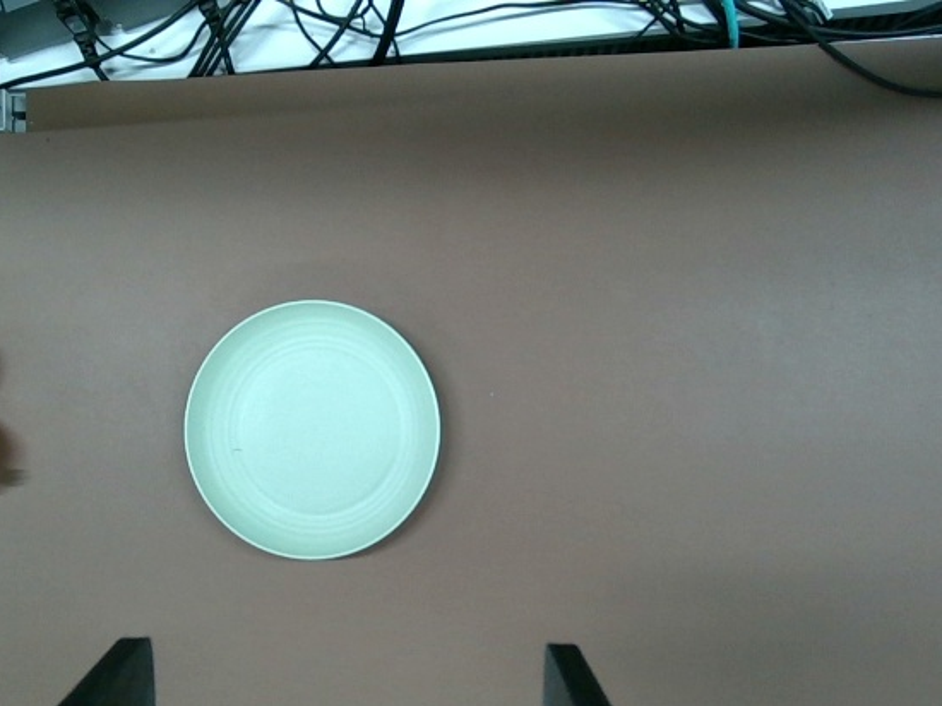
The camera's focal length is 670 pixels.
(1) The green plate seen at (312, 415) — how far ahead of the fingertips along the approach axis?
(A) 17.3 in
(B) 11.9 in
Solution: A
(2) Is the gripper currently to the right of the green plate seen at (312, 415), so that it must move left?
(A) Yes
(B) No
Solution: A
